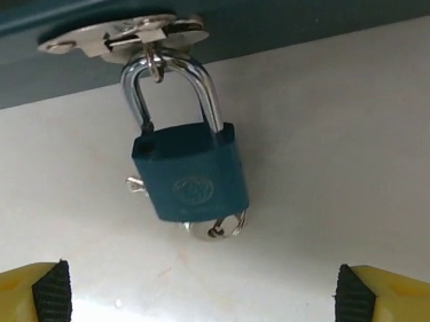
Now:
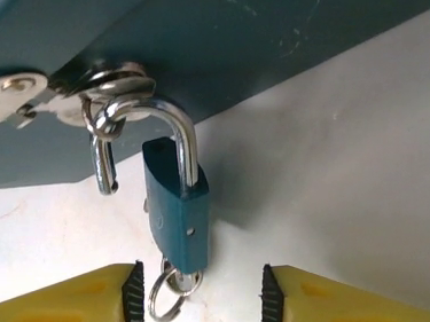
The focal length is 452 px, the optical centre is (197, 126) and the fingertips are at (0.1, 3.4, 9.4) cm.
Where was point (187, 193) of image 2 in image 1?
[216, 141]
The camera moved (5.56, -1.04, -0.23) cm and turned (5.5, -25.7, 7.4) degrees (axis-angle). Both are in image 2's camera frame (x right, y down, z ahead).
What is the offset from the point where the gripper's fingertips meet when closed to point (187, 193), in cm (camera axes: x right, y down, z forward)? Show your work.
Match in image 1: (216, 141)
Lens distortion: small
With the camera's turn undone = (216, 141) rotated by (-5.5, 25.7, -7.4) degrees = (444, 173)
Disparity in x = 444 - 187 = 257 px
Pixels from centre = 444 - 197 = 247 px
Depth = (focal length · move right - pixels from centre · move ahead) / disparity = (452 · 5.56 - 247 · (-0.23)) / 257 = (2513.12 - (-56.81)) / 257 = 2569.93 / 257 = 10.0 cm
Right of the camera = (x - centre x) · depth / focal length = (187 - 197) · 10.0 / 452 = -0.2 cm
Down from the camera = (y - centre y) · depth / focal length = (193 - 126) · 10.0 / 452 = 1.5 cm
Offset = (right, down, depth) - fingertips = (-0.2, 1.5, 10.0) - (0.1, 3.4, 9.4) = (-0.3, -1.9, 0.6) cm
Between the fingers? maybe
